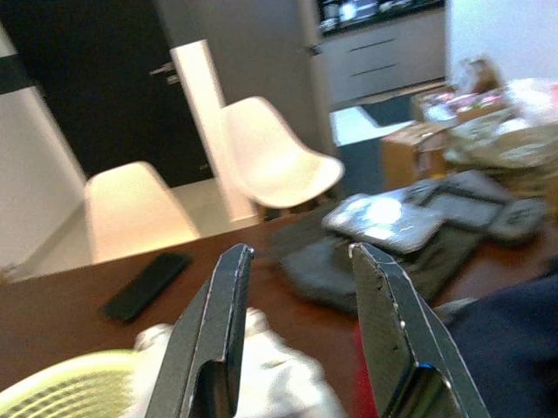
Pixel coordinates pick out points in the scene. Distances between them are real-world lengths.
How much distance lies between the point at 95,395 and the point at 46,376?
51 millimetres

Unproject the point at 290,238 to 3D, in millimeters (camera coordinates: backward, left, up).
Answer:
(-596, -15, -49)

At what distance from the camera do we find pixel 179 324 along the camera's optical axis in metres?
0.08

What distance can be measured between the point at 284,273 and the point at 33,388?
0.32m

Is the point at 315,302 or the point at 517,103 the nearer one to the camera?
the point at 315,302

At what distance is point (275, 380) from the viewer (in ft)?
0.86

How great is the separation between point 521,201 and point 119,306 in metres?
0.62

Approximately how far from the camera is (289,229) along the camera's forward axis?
62.0 centimetres

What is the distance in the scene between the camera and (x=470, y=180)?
2.016ft

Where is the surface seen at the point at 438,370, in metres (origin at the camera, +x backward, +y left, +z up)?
(-0.065, -0.029, -0.030)

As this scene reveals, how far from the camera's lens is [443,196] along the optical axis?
0.56 metres

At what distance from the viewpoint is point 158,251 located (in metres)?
0.69

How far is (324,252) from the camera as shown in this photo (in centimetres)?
53.9

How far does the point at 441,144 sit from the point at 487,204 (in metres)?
1.27

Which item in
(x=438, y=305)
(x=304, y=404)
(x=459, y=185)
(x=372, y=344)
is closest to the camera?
(x=372, y=344)

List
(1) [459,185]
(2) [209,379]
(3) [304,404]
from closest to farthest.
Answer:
(2) [209,379], (3) [304,404], (1) [459,185]

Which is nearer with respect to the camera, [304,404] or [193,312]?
[193,312]

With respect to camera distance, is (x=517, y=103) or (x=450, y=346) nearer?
(x=450, y=346)

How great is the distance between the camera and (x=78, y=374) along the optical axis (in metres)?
0.36

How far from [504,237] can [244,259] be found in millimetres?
461

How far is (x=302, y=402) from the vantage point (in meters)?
0.25

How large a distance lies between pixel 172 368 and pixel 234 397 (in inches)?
0.63

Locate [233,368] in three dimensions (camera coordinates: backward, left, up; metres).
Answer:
(-0.072, 0.010, -0.032)
